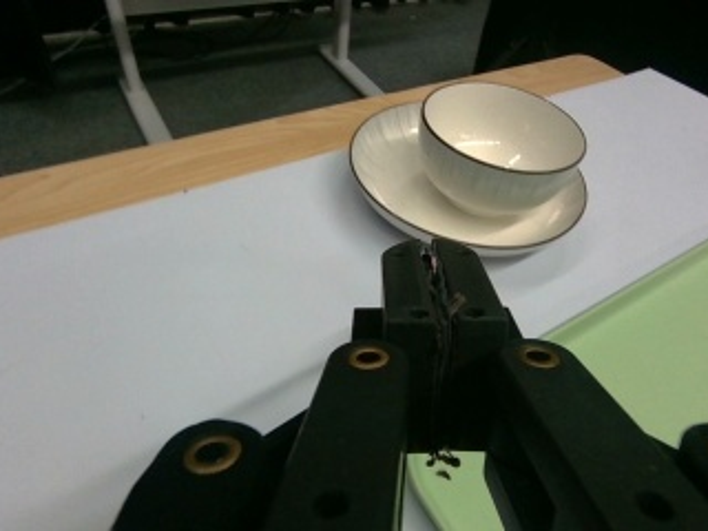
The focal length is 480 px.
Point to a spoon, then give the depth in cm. No spoon in view
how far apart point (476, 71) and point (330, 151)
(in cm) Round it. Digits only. 139
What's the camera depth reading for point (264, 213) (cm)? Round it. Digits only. 35
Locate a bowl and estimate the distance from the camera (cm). (503, 144), 37 cm
